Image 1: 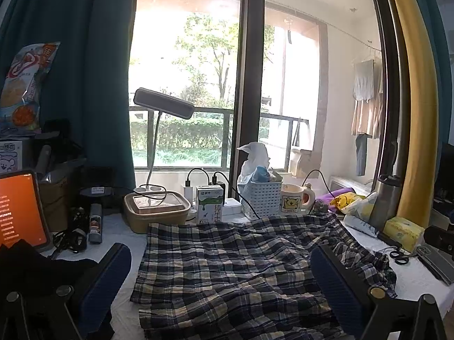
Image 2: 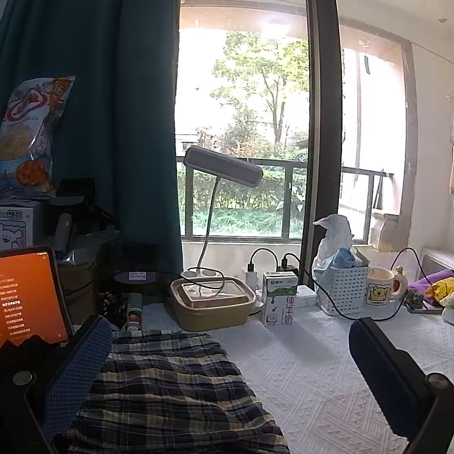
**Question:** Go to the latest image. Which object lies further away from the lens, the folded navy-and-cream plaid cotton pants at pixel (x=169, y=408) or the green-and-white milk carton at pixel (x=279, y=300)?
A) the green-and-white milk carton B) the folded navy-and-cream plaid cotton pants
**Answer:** A

